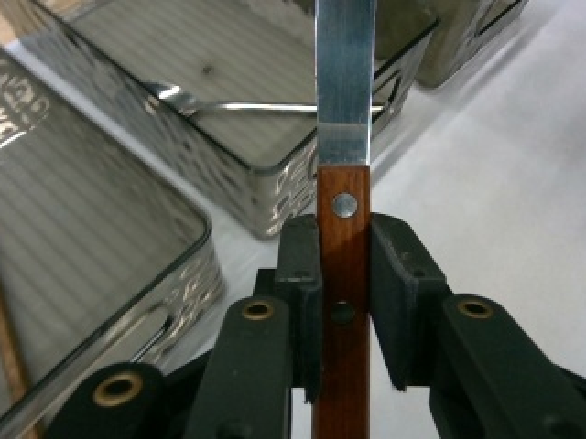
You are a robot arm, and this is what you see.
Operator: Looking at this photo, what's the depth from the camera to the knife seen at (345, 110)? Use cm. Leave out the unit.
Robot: 8.5
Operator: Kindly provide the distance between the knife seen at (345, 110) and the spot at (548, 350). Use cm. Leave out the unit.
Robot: 20.9
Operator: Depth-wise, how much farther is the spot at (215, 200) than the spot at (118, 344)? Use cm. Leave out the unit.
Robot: 8.8
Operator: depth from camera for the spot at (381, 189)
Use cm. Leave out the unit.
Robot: 26.1
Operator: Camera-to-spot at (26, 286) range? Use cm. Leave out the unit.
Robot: 22.1
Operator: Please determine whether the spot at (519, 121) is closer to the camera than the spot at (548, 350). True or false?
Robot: false
